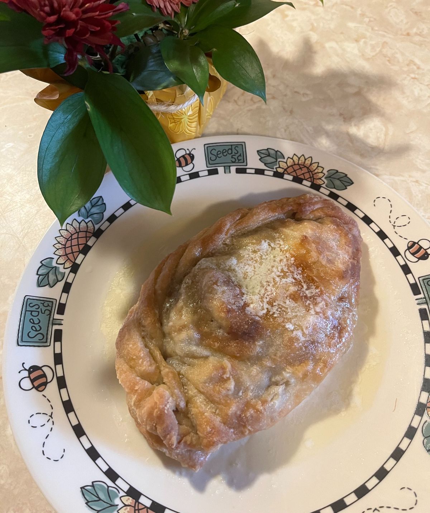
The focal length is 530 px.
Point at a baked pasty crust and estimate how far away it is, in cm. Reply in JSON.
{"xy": [240, 326], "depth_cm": 30.9}
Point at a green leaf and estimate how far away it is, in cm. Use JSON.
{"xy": [132, 140], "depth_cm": 28.0}
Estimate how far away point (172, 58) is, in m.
0.28
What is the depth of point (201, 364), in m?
0.31
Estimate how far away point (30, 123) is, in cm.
41.2
